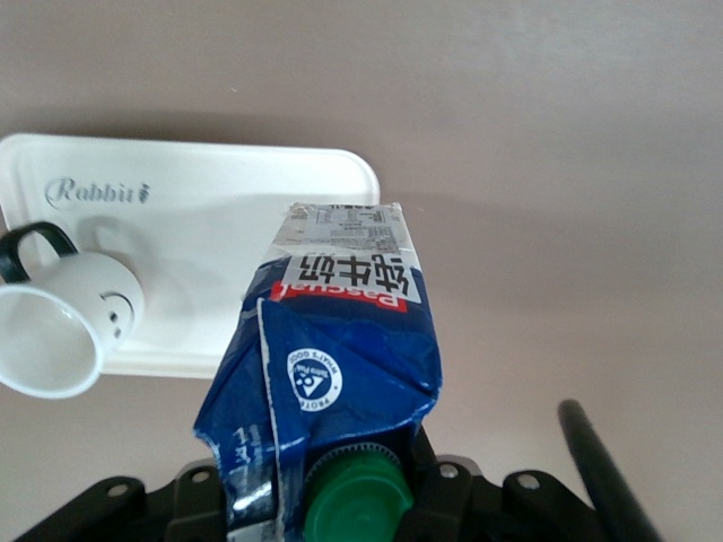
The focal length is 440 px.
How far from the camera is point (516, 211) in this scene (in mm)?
371

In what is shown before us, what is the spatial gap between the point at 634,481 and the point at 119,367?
1.882 ft

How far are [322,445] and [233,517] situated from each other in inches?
1.10

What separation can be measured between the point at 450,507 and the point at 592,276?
0.355 meters

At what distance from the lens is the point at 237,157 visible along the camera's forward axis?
0.347 meters

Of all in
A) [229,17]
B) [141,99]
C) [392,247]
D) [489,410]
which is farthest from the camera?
[489,410]

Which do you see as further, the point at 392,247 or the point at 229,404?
the point at 392,247

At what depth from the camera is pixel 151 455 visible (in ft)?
1.570

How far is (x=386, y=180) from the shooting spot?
1.180 ft

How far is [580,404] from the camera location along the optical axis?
17.63 inches

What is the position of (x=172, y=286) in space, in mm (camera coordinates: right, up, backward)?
(-172, -12, -391)

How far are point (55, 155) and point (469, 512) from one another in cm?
39.3

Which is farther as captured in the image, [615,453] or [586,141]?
[615,453]

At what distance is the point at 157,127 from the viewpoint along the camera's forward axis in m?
0.342

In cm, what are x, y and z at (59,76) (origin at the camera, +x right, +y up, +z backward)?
(-23.0, 14.9, -32.7)

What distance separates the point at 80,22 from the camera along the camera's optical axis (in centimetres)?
31.4

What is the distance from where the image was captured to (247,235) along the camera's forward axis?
373mm
